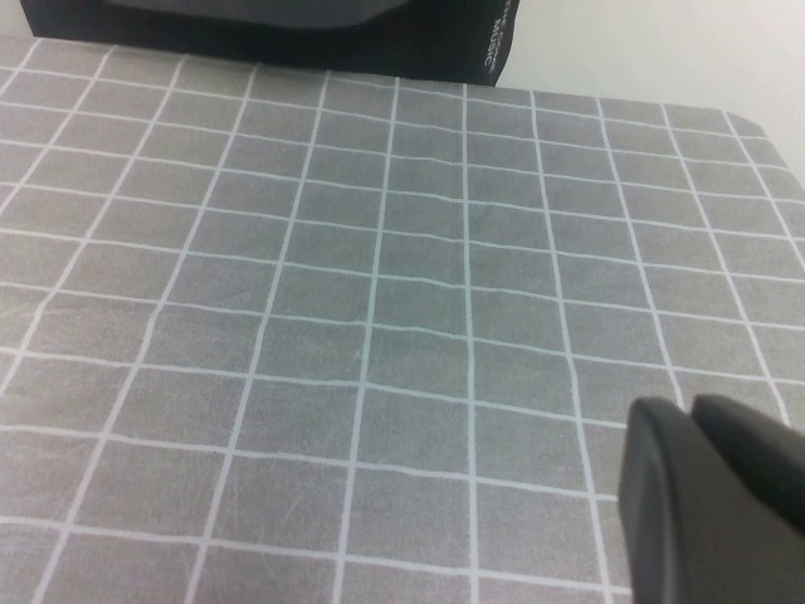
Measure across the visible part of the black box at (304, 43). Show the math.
Physical size: about 35.8 cm
Opposite edges: (107, 43), (511, 43)
Apparent size = 511 - 107 = 404 px
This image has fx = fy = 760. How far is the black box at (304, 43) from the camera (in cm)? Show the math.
Distance = focal length * physical size / apparent size = 760 * 35.8 / 404 = 67.3 cm
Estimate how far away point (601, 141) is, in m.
0.661
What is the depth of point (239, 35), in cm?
67.1
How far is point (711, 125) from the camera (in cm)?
71.1
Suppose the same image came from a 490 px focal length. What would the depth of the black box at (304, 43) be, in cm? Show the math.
Distance = focal length * physical size / apparent size = 490 * 35.8 / 404 = 43.4 cm
